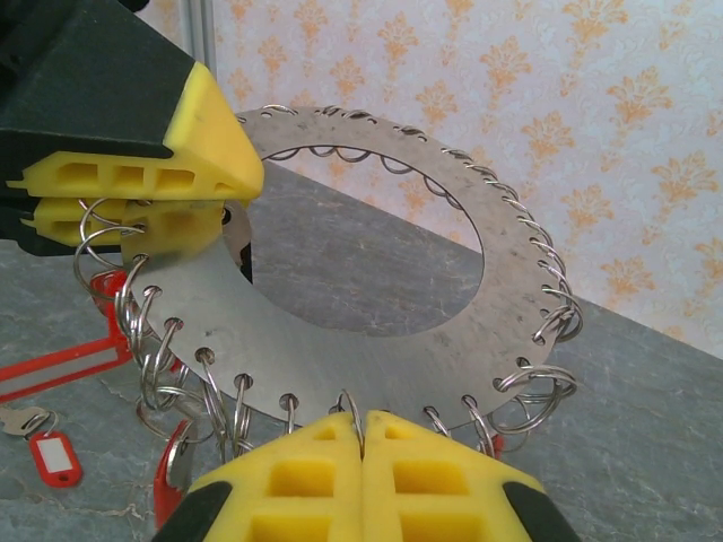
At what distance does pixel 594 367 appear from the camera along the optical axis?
17.05 inches

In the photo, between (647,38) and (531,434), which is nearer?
(531,434)

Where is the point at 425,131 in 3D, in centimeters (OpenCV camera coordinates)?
(7.8, -17.9, 58.0)

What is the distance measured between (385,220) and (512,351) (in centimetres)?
50.5

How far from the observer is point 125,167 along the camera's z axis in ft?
0.391

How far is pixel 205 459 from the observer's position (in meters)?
0.308

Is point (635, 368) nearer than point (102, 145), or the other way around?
point (102, 145)

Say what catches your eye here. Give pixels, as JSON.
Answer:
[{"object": "keyring", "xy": [373, 340]}]

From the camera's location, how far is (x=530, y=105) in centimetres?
49.6

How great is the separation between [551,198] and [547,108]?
102 millimetres

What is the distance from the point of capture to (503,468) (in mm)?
67

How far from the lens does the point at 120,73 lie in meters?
0.113

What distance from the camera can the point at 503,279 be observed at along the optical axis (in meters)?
0.145

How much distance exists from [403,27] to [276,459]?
1.890 feet

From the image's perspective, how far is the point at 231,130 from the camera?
133mm

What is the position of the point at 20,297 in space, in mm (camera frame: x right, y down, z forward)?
(-324, 28, 411)

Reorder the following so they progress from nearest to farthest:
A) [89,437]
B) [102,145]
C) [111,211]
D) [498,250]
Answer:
1. [102,145]
2. [111,211]
3. [498,250]
4. [89,437]

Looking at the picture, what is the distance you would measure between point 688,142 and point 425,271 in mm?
295
